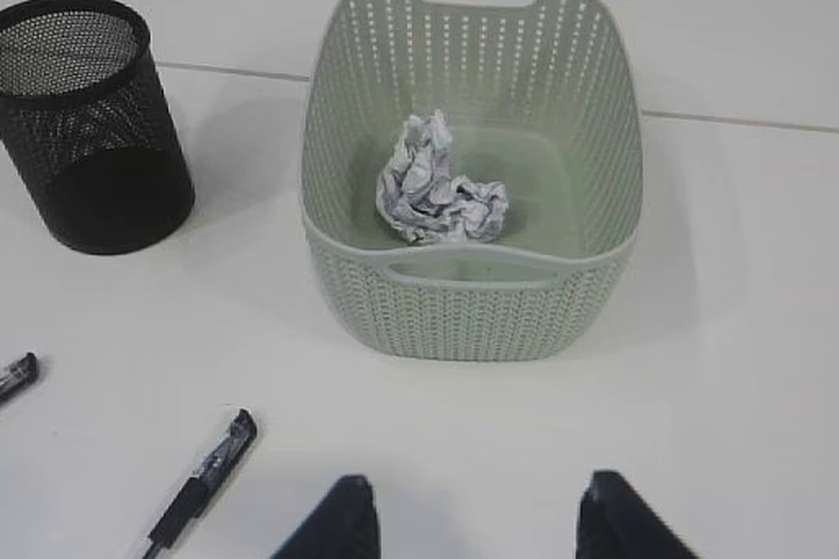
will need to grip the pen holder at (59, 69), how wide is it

Roughly 7.8 cm

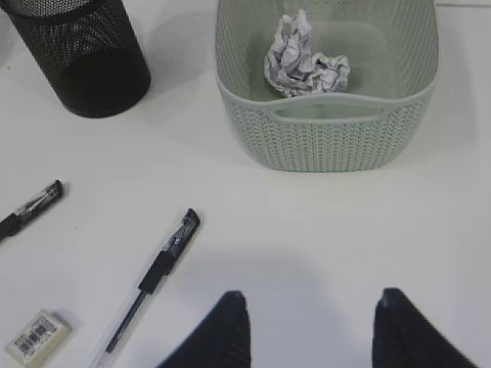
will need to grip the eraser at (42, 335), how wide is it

Roughly 2.3 cm

